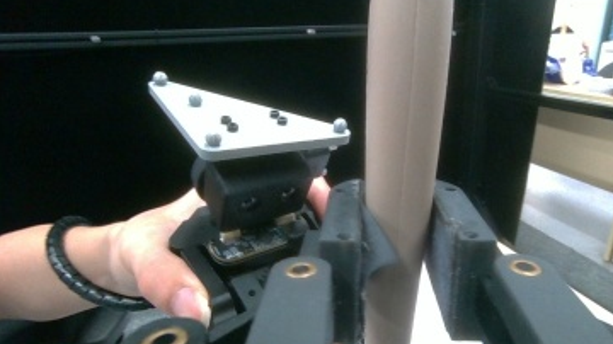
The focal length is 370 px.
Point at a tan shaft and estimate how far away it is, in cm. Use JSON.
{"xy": [411, 7], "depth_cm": 7.4}
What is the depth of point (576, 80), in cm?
189.4
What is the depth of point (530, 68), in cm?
130.1
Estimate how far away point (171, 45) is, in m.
1.060
